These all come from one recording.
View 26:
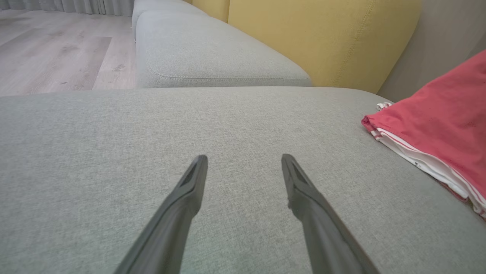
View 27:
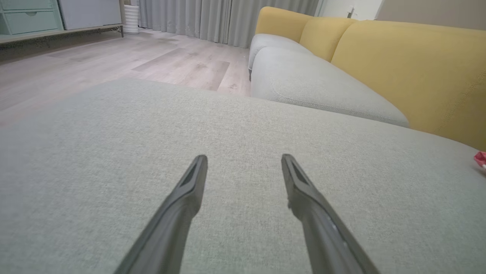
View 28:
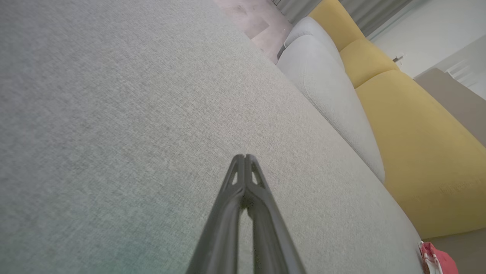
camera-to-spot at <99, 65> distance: 6 in
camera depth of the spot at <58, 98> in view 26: 9 in
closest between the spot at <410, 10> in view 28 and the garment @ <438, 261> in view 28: the garment @ <438, 261> in view 28
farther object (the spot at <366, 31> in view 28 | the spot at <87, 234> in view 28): the spot at <366, 31> in view 28
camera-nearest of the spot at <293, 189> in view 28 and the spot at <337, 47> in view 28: the spot at <293, 189> in view 28
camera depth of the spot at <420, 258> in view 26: 6 in
